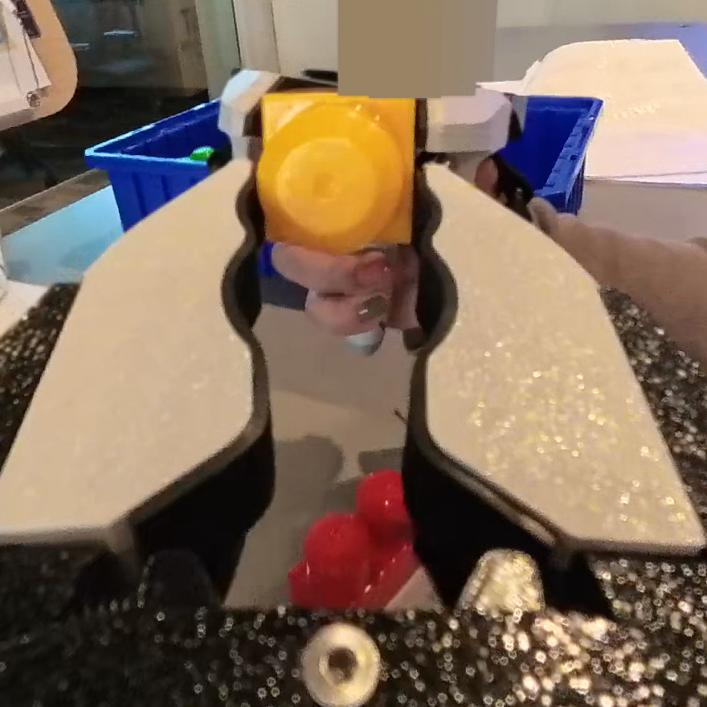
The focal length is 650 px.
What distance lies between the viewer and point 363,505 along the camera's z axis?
298 millimetres

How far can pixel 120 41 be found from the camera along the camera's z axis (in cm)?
389.8

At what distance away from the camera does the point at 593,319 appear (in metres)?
0.09

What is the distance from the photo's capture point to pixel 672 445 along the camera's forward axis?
77 mm

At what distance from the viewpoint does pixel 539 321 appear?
0.09 meters

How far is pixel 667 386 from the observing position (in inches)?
3.25

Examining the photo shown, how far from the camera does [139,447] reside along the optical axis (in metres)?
0.07

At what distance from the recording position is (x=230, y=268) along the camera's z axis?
0.10 m
